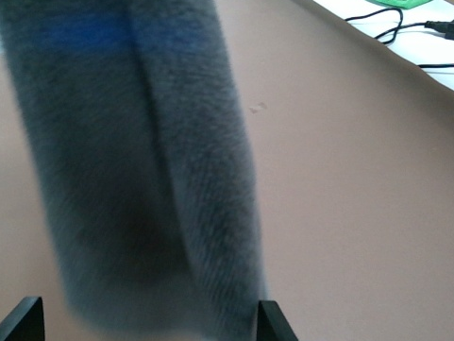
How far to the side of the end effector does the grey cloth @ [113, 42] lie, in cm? I'd say 1.6 cm left.
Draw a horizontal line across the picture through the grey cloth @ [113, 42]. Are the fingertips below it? Yes.
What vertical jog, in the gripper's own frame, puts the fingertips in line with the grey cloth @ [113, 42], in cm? Go 12.1 cm up.
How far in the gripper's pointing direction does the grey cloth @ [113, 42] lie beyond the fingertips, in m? Approximately 0.007 m.
